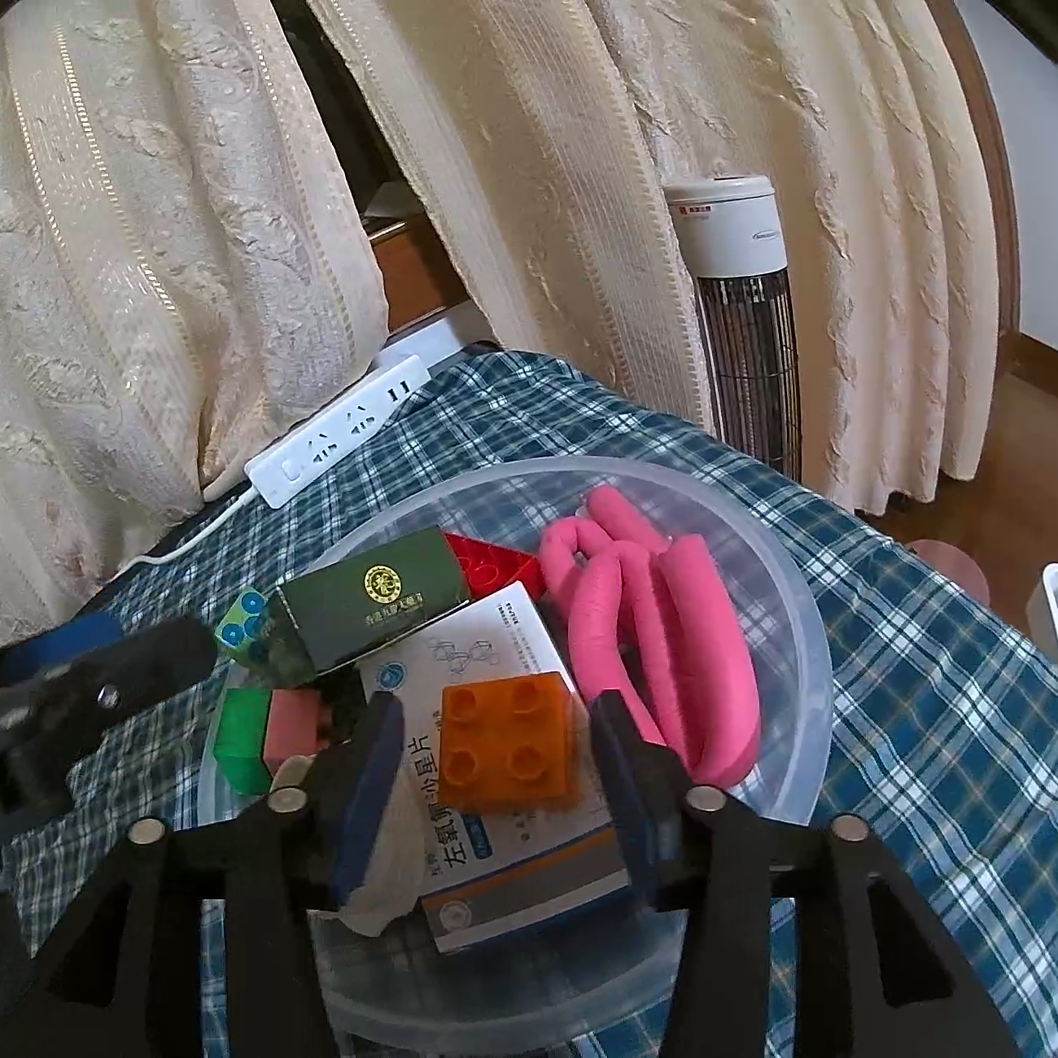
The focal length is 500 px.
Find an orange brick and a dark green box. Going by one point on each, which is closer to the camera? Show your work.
Orange brick: pixel (506, 745), depth ≈ 11.4 cm
Dark green box: pixel (368, 603), depth ≈ 15.5 cm
Compare the depths: 11.4 < 15.5
Closer to the camera: orange brick
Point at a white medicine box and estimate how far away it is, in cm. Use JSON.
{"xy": [498, 823], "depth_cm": 12.0}
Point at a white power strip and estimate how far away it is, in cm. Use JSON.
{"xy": [343, 432], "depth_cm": 40.9}
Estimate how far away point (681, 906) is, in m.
0.06
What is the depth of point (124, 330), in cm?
31.6
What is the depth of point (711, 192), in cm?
33.2
